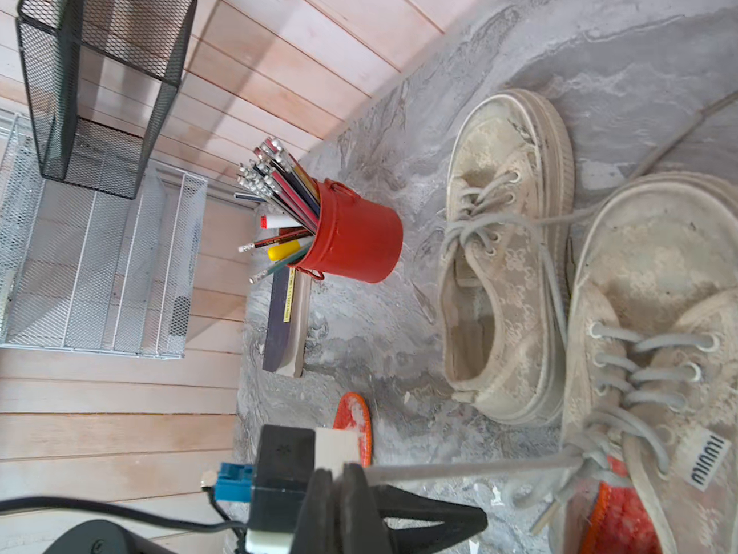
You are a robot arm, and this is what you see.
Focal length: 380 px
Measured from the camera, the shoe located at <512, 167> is 29.1 centimetres away.
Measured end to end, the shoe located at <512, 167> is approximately 23.7 centimetres.
